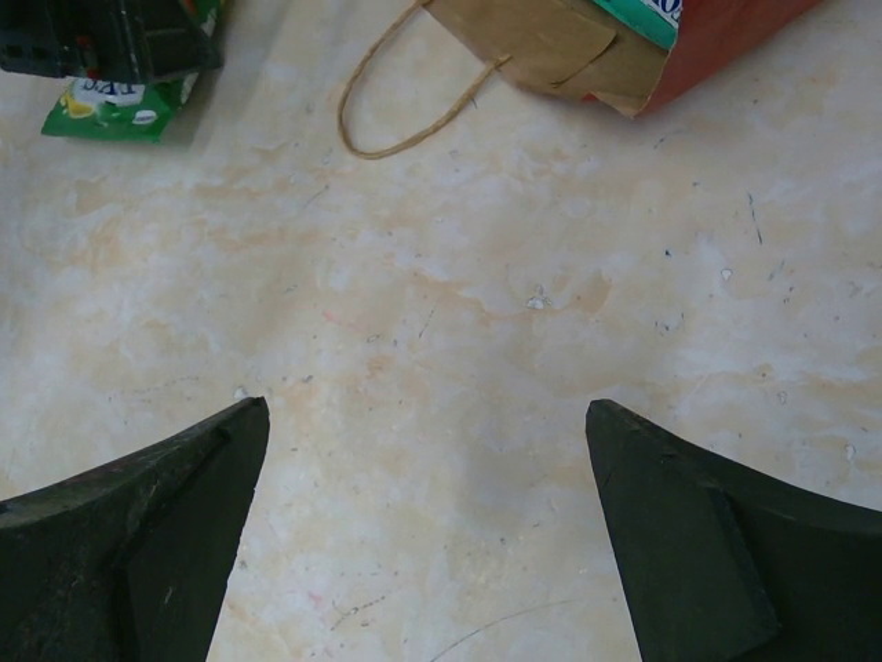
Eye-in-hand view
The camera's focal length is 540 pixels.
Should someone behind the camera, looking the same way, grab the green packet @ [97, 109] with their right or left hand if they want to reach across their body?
right
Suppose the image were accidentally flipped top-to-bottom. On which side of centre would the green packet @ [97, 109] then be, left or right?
left
